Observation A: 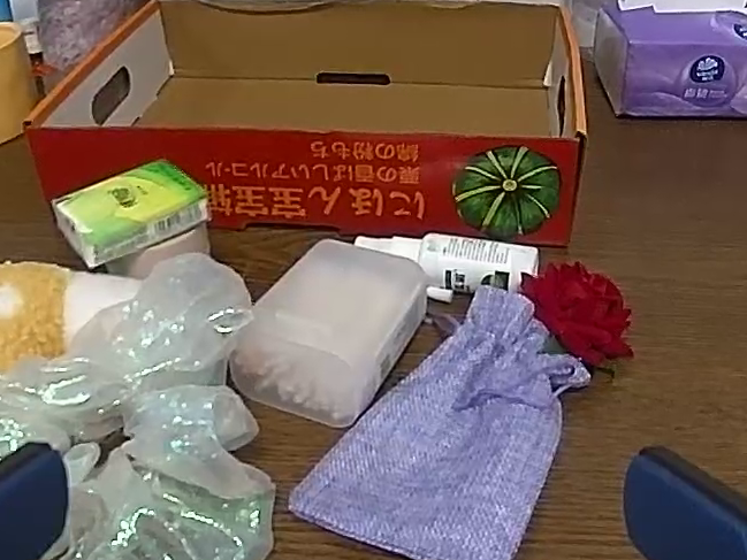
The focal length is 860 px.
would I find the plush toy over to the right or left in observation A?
left
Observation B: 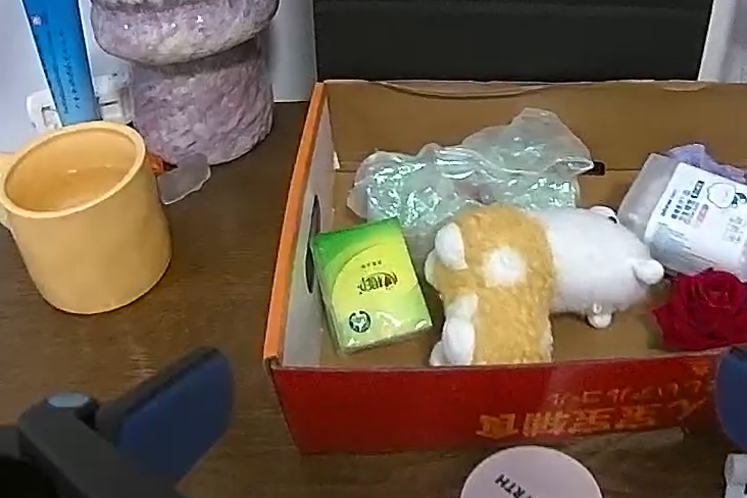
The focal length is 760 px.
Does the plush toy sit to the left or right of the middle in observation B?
right
